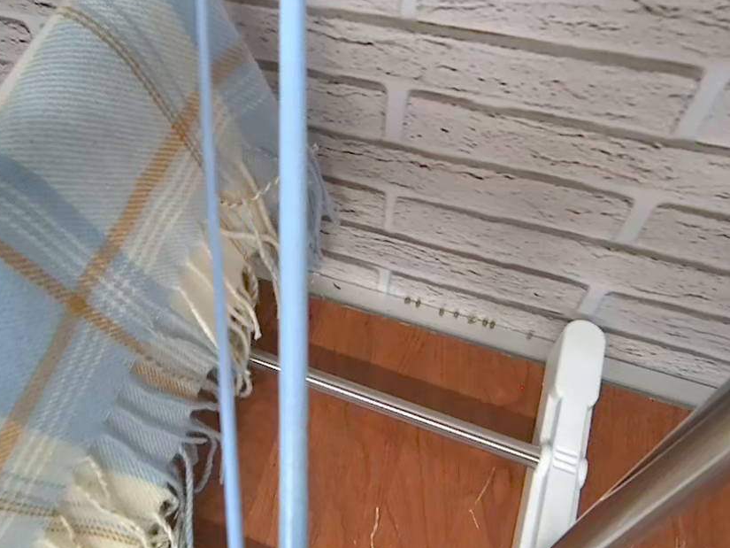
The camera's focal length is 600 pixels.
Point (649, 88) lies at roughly 0.364 metres from the camera.
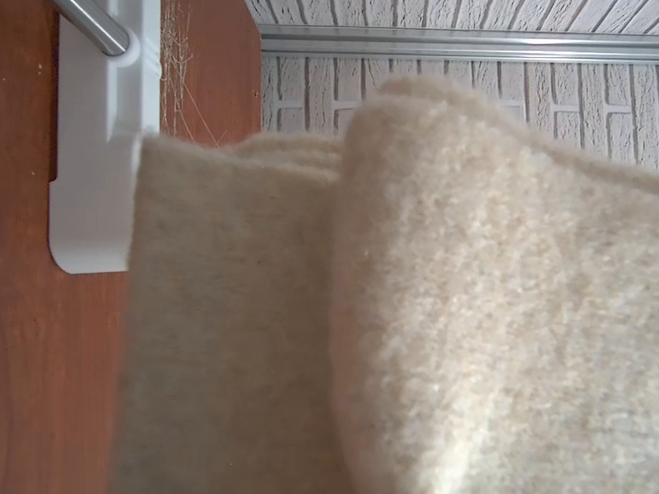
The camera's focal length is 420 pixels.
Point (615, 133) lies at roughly 0.659 metres from the camera.
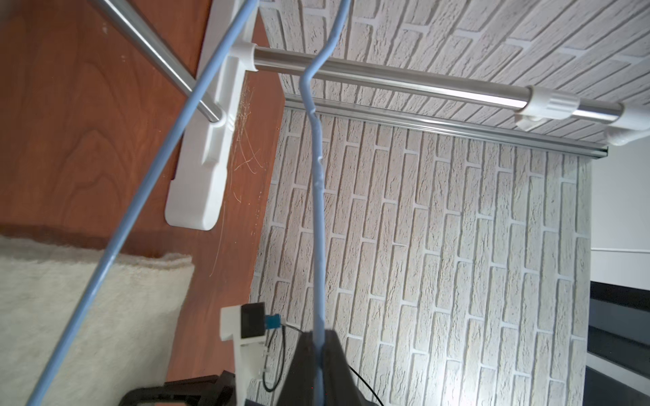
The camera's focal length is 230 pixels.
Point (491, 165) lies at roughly 0.682 metres from the camera.
